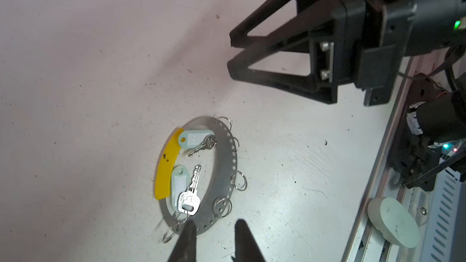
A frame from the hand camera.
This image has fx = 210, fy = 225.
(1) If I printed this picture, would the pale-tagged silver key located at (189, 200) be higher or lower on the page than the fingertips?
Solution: Higher
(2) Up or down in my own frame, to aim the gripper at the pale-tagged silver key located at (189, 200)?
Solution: Down
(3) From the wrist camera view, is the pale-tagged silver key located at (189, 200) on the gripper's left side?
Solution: Yep
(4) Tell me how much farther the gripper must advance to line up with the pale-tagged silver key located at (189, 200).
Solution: 120mm
